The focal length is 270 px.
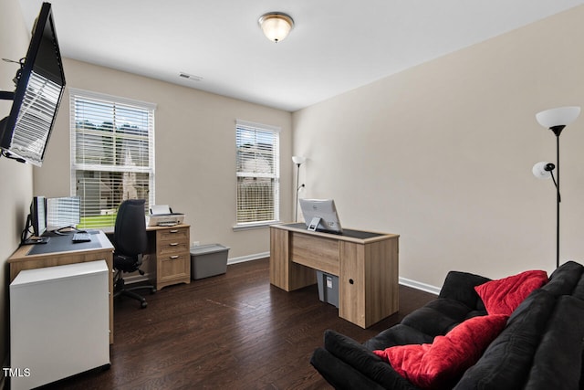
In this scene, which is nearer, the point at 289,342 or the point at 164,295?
the point at 289,342

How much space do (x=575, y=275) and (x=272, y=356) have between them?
77.7 inches

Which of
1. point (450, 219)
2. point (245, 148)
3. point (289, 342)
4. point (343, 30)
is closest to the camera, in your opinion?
point (289, 342)

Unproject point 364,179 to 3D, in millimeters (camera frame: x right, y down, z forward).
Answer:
(1099, -235, 4090)

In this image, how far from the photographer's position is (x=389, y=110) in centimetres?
375

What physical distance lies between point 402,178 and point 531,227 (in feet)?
4.63

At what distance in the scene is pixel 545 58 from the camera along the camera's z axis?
2.51 m

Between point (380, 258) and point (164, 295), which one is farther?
point (164, 295)

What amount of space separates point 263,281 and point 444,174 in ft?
8.82

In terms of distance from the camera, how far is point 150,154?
3871 millimetres

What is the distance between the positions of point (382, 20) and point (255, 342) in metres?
3.10

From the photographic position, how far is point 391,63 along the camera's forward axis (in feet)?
11.1

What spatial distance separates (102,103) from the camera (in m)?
3.51

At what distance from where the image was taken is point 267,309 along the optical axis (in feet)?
9.42

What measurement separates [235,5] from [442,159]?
2730mm

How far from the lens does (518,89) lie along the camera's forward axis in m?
2.65

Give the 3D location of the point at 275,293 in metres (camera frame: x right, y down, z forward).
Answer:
(-0.21, 1.20, 3.29)

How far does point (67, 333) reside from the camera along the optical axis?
5.75 feet

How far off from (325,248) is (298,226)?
2.20 feet

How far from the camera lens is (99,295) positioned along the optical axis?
1.86 meters

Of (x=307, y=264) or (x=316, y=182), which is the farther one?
(x=316, y=182)

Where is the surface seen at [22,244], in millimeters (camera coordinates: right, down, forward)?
(-2237, 409, 2238)

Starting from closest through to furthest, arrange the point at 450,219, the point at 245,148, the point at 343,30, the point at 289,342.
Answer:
the point at 289,342 < the point at 343,30 < the point at 450,219 < the point at 245,148
